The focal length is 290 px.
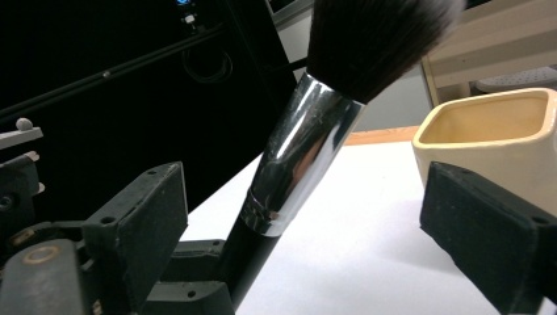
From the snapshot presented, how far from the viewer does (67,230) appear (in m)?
0.15

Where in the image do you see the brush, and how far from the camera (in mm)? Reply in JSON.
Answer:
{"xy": [309, 158], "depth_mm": 82}

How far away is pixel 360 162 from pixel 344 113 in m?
0.40

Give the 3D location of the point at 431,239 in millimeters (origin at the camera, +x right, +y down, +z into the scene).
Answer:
(147, 79, 271)

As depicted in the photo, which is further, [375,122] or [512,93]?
[375,122]

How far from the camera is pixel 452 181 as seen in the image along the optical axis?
75 millimetres

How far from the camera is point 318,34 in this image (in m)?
0.07

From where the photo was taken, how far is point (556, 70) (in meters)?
1.47

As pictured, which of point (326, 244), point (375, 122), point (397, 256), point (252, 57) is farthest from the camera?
point (375, 122)

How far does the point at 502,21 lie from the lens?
1106 millimetres

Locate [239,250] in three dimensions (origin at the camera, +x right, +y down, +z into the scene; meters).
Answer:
(-0.013, 0.032, 0.098)

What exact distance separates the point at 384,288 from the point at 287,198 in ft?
0.69

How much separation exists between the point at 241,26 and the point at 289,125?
5.142 feet

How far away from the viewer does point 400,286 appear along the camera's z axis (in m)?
0.24

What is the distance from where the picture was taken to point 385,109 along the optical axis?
5.230 feet

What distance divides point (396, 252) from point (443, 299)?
62 millimetres

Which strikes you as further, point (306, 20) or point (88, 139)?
point (306, 20)

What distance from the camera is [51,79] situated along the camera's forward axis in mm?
1052
